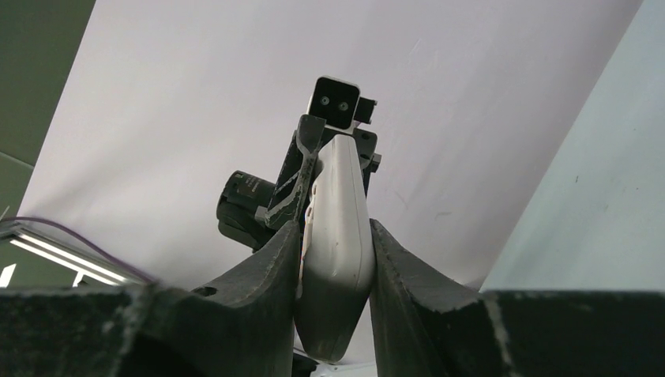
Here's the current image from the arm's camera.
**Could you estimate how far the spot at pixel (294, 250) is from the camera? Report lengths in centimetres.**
12 centimetres

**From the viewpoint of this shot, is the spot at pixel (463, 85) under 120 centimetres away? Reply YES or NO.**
YES

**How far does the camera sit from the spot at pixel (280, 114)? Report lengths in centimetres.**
69 centimetres

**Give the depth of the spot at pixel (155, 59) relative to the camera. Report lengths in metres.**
0.67 metres

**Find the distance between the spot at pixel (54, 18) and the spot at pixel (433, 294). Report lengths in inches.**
39 inches

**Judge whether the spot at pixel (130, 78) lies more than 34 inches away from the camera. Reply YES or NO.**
NO

